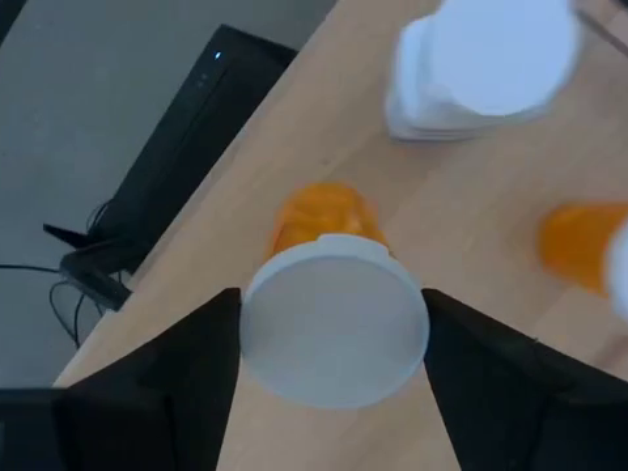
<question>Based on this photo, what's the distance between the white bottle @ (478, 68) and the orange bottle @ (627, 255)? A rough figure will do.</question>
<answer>8 cm</answer>
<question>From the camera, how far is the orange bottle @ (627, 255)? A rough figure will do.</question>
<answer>13 cm</answer>
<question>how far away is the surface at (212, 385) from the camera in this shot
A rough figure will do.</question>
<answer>8 cm</answer>
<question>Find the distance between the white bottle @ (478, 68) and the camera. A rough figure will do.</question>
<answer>11 cm</answer>
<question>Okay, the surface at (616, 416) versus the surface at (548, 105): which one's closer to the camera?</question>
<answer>the surface at (616, 416)</answer>
